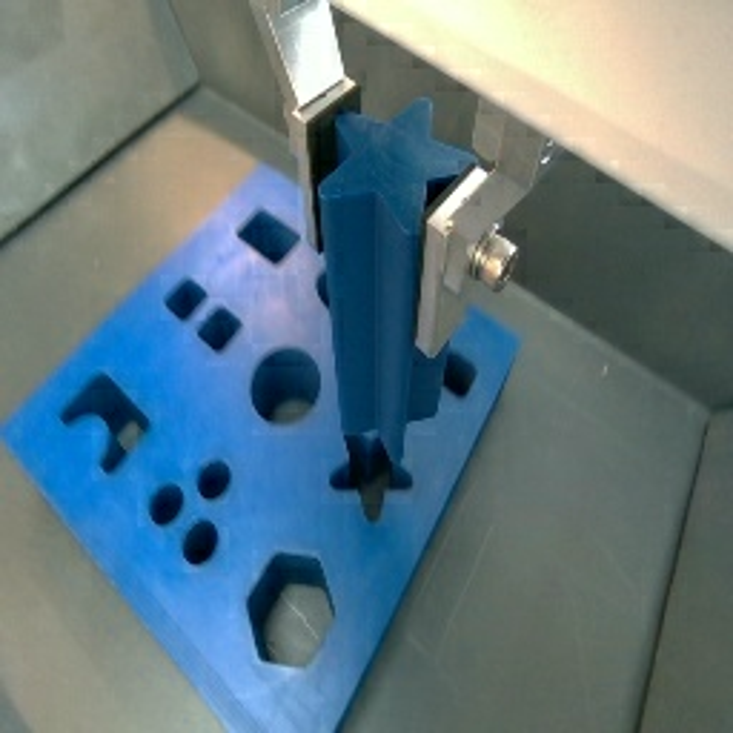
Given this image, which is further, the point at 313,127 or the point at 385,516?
the point at 385,516

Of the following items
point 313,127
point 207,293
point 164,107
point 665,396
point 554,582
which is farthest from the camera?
point 164,107

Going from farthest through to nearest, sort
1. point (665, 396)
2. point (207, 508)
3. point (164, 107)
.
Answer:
1. point (164, 107)
2. point (665, 396)
3. point (207, 508)

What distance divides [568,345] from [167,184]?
0.37 m

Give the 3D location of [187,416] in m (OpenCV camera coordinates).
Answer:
(-0.100, 0.022, 0.262)

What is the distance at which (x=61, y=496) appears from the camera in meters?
0.24

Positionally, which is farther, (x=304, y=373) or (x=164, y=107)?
(x=164, y=107)

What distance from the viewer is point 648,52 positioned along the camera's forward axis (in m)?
0.06

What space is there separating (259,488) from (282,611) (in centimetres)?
6.3

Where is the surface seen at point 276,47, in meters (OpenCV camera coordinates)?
(-0.022, -0.063, 0.117)

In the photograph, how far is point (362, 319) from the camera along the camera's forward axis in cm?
13.8

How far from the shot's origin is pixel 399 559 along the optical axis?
0.754ft

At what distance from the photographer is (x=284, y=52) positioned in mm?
117

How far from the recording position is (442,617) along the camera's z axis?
0.26 metres

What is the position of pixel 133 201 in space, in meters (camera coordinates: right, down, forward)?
(-0.210, -0.115, 0.414)

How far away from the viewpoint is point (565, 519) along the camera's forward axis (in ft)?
0.95

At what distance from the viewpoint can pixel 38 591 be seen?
0.27 meters

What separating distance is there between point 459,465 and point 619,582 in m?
0.12

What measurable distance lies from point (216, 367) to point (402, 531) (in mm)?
135

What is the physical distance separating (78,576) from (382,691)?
190 mm

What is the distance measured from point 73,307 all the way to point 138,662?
0.729 ft

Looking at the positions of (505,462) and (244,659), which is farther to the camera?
(505,462)

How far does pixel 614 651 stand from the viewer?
25.6cm
